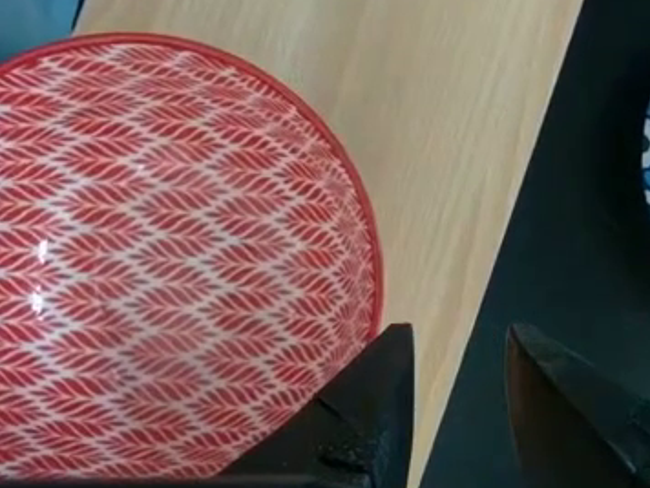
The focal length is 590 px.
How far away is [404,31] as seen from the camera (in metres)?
0.26

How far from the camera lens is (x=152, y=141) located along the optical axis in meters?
0.16

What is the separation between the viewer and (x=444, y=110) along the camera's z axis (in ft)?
0.83

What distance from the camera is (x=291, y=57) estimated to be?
0.844ft

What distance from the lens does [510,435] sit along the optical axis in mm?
297

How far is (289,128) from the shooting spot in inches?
6.00

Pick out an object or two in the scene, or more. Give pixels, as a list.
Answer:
- red bowl [110, 258]

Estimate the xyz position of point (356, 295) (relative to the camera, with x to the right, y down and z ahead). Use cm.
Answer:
(0.9, 1.4, 16.3)

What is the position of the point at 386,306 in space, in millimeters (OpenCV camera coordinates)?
(27, 27, 254)

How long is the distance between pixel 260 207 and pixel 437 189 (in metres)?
0.11

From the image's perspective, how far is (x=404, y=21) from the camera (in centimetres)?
25.6

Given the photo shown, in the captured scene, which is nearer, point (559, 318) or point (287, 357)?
point (287, 357)

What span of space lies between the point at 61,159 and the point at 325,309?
0.256ft

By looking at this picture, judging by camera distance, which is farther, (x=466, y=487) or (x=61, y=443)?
(x=466, y=487)

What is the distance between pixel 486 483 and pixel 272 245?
0.663 feet

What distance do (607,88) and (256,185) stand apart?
0.22m

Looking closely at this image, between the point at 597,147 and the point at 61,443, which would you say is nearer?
the point at 61,443

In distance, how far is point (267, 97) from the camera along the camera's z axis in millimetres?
150
